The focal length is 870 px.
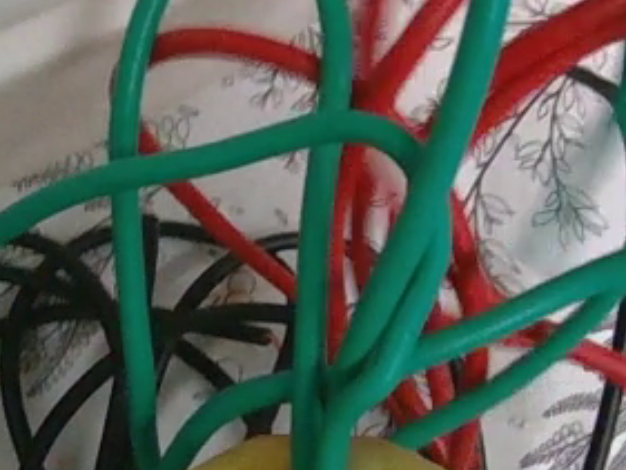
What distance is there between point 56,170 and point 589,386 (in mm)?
107

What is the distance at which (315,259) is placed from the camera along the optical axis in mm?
80

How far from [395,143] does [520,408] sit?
101mm

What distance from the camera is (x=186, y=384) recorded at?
0.154 meters

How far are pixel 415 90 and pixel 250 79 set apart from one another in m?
0.034

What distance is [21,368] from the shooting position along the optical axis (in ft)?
0.494

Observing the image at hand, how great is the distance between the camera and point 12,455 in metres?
0.147

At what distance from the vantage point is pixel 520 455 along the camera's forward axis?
0.159 m

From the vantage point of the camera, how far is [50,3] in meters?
0.167

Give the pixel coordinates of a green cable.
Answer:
(344, 304)

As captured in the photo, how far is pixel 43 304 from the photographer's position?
0.503 ft

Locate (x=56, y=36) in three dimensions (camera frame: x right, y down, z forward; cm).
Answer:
(-3.0, -2.3, 9.8)

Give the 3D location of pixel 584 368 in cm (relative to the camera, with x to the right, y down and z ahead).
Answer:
(5.0, 2.4, 16.3)

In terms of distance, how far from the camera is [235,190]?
164mm
